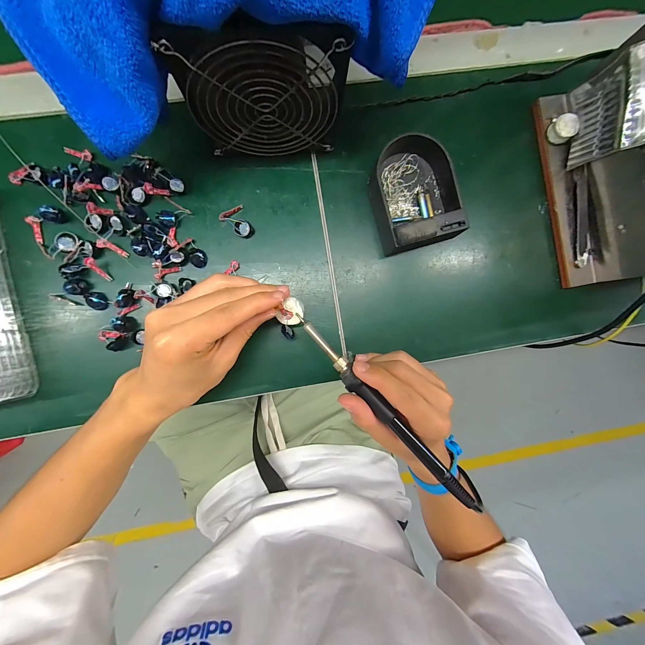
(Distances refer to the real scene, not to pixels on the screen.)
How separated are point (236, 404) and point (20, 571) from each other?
30.3 centimetres

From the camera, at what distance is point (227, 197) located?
27.7 centimetres

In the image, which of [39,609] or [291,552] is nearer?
[39,609]

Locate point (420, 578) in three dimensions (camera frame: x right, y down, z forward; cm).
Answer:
(10.8, 28.2, 30.5)

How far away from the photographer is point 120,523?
929mm

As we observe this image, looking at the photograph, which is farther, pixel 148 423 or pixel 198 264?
pixel 198 264

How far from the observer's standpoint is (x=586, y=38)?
0.970 ft

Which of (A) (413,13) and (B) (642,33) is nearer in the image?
(A) (413,13)

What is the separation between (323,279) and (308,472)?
12.40 inches

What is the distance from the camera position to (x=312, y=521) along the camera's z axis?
1.234ft

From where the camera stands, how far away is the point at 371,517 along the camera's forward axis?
0.401 metres

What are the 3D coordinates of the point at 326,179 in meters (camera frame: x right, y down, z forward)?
(0.004, -0.147, 0.284)

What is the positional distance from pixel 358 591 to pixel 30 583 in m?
0.277

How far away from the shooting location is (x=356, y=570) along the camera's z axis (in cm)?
29.3

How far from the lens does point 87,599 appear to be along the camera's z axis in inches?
8.88

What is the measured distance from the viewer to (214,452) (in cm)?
47.4

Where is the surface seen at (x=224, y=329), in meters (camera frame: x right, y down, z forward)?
(-0.069, 0.005, 0.196)

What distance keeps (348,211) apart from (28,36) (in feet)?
0.787

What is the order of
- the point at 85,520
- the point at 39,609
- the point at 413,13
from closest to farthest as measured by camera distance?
the point at 413,13 → the point at 39,609 → the point at 85,520

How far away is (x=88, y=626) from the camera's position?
21.6 cm

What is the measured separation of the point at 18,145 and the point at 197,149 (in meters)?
0.176

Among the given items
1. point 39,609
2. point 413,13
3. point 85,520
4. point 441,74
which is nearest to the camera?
point 413,13

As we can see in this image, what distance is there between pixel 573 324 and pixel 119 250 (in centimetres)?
48.1
